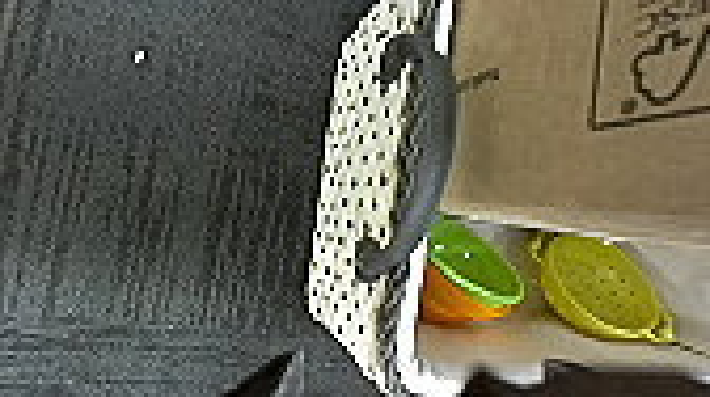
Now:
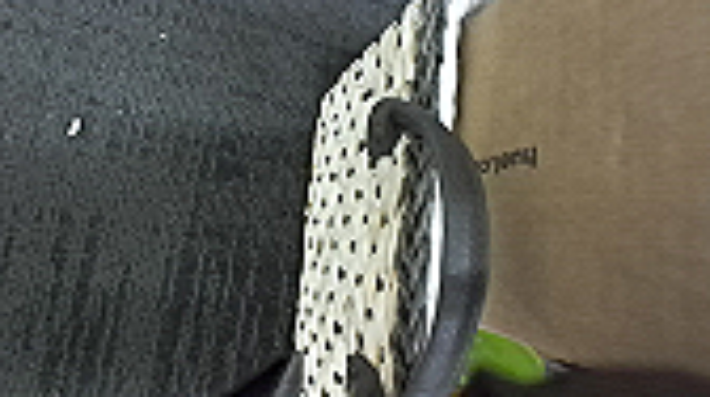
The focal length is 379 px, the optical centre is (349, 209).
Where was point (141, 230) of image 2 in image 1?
[192, 146]
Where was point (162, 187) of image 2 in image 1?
[208, 112]
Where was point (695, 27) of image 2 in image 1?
out of view
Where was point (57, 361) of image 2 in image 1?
[129, 244]
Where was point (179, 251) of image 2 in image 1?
[222, 166]
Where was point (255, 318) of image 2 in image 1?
[281, 226]
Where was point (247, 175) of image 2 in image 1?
[277, 106]
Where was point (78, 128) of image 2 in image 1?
[142, 58]
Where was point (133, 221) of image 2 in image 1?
[185, 139]
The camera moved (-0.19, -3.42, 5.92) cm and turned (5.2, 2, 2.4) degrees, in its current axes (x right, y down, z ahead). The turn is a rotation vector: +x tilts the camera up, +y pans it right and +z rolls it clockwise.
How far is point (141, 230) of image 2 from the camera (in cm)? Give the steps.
Match in image 1: (192, 146)
Lens distortion: small
Without the rotation = (192, 146) rotated by (-5.2, -2, -2.4) degrees = (176, 187)
Disparity in y = 187 - 230 = -43 px
Pixels from centre = 187 - 209 = -22 px
Depth = (focal length · move down - pixels from centre · move ahead) / disparity = (379 · (-3.42) - (-22) · 5.92) / (-43) = (-1296.18 - (-130.24)) / (-43) = -1165.94 / (-43) = 27.1 cm
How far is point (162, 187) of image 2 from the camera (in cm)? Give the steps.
Match in image 1: (208, 112)
Lens distortion: small
Without the rotation = (208, 112) rotated by (-5.2, -2, -2.4) degrees = (192, 153)
Disparity in y = 153 - 187 = -34 px
Pixels from centre = 153 - 209 = -56 px
Depth = (focal length · move down - pixels from centre · move ahead) / disparity = (379 · (-3.42) - (-56) · 5.92) / (-34) = (-1296.18 - (-331.52)) / (-34) = -964.66 / (-34) = 28.4 cm
